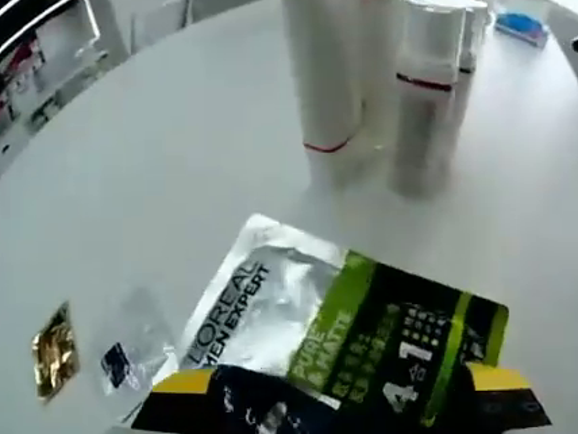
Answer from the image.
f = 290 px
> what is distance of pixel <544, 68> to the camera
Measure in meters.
0.327 m.
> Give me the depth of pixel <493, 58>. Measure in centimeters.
33.4 cm.
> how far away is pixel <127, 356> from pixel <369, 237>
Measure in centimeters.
16.8 cm.
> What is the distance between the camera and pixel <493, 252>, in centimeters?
13.9 cm.
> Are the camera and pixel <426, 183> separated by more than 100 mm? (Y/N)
Y.
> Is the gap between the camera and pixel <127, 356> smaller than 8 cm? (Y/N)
N.
